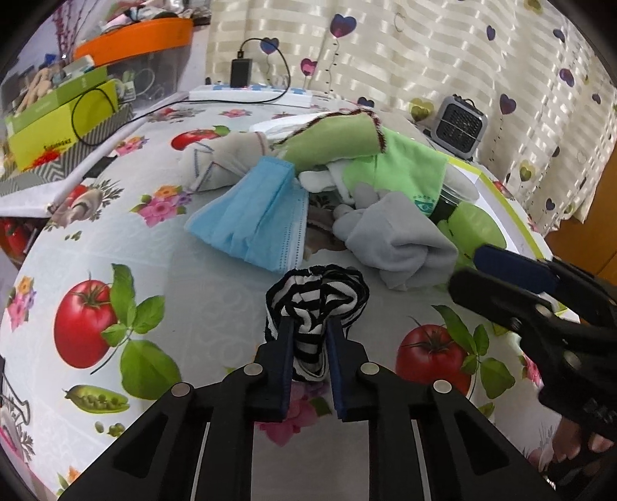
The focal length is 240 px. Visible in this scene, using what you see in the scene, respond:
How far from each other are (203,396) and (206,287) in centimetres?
8.6

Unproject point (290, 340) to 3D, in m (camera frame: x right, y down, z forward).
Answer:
(-0.007, 0.033, 0.097)

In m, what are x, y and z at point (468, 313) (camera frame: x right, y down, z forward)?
(0.137, 0.044, 0.165)

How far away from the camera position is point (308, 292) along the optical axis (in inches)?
4.81

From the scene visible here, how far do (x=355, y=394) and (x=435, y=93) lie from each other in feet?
2.31

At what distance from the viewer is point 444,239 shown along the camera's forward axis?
0.427 feet

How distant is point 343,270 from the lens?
13.6 centimetres

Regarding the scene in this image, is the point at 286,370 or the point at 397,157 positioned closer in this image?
the point at 286,370

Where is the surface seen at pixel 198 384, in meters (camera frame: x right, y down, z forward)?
(-0.058, 0.065, 0.105)

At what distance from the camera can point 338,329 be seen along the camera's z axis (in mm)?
105

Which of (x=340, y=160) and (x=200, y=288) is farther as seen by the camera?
(x=340, y=160)

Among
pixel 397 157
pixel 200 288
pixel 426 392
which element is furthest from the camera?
pixel 397 157

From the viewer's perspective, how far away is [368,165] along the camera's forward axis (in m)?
0.19

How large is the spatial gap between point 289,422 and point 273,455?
0.02 metres

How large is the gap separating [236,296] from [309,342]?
5.7 cm

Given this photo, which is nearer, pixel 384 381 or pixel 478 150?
pixel 384 381

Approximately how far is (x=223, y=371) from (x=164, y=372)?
3.5cm

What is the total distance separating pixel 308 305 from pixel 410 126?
25.3 cm

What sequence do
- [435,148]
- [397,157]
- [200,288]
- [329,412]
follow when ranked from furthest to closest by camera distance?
[435,148] > [397,157] > [200,288] > [329,412]

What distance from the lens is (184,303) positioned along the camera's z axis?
0.13m

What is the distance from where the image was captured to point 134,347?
0.11 metres

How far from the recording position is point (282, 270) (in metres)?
0.14

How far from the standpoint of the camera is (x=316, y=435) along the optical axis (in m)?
0.10
